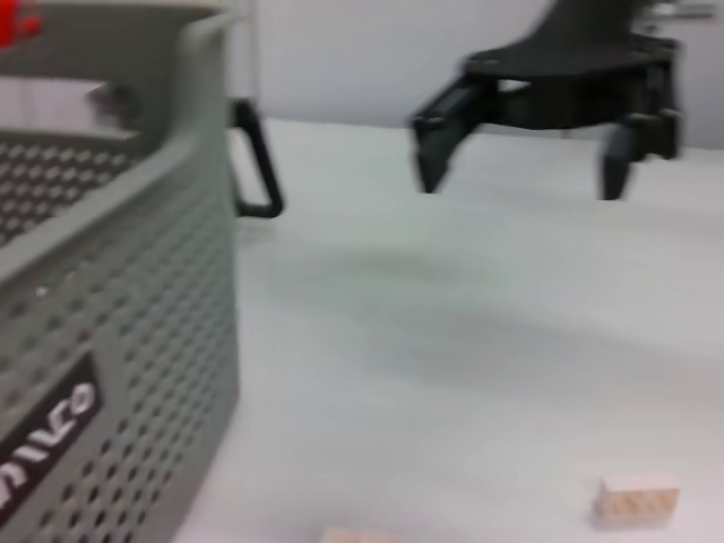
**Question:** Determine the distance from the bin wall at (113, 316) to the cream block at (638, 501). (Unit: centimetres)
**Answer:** 22.6

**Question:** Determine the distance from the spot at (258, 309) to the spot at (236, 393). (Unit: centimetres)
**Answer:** 11.4

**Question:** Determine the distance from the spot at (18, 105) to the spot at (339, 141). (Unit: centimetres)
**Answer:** 36.1

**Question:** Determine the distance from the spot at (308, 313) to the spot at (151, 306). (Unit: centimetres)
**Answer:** 21.5

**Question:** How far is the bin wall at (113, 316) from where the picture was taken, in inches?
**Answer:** 8.5

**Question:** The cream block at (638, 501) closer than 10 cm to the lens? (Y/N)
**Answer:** N

